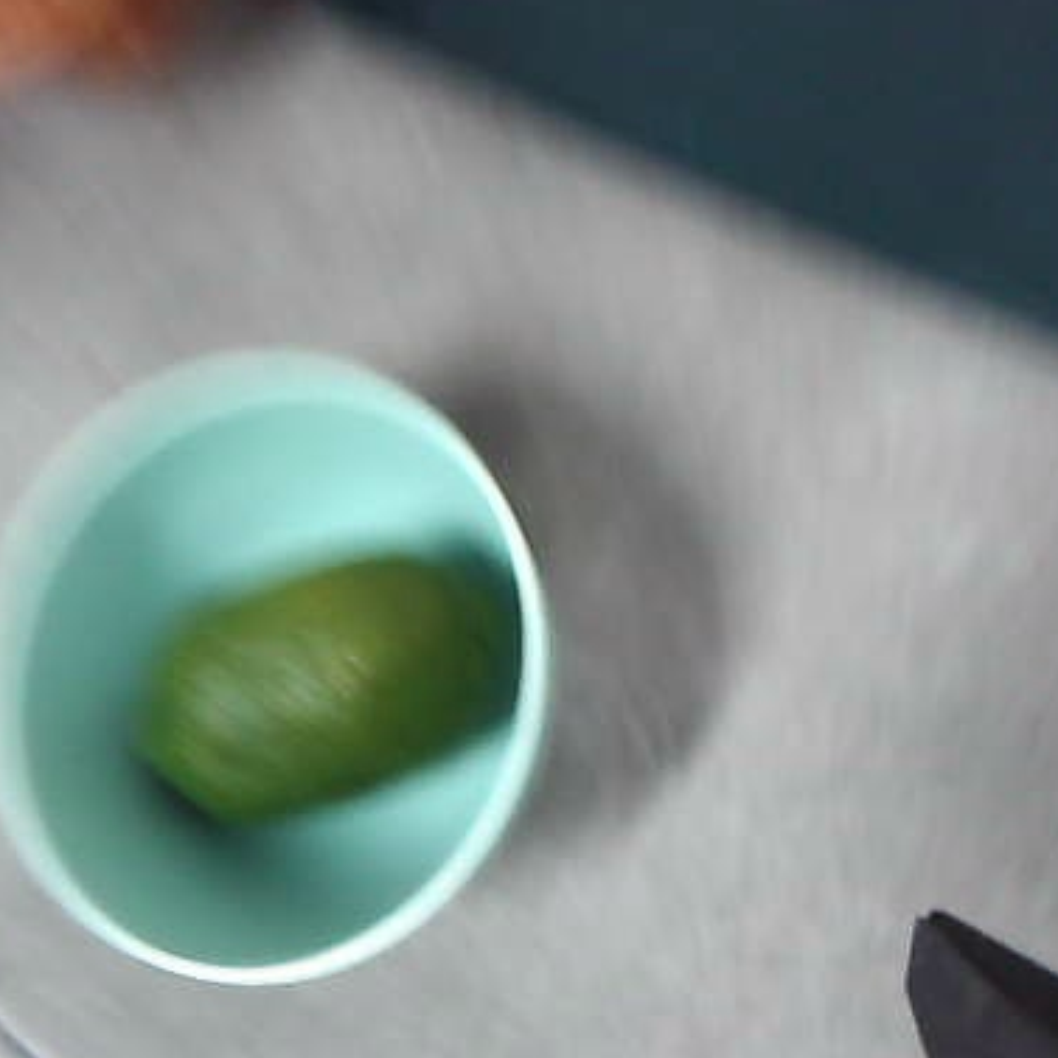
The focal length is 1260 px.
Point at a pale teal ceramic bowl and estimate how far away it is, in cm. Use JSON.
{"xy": [237, 472], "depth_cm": 27.1}
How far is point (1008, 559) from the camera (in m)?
0.250
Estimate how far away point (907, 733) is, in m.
0.252
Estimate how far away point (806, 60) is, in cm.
27.8
